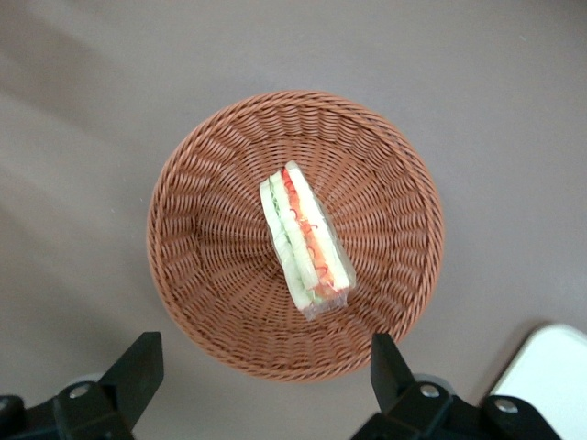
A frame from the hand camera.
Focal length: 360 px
[request] The basket at pixel <203, 275> vs. the sandwich: which is closer to the gripper fingertips? Answer in JSON.
[reply] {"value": "sandwich"}
[request] in this photo, which way does the tray at pixel <554, 376> have to slide to end up at the sandwich: right or left? Answer in JSON.
[reply] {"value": "left"}
[request] Which way, up or down in the image, would the tray at pixel <554, 376> have to slide to end up at the basket at pixel <203, 275>? Answer in JSON.
[reply] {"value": "up"}
[request] Determine whether a 30 cm forward translation of the gripper moves the fingertips beyond the point level with the tray at pixel <554, 376>. Answer in JSON.
[reply] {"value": true}
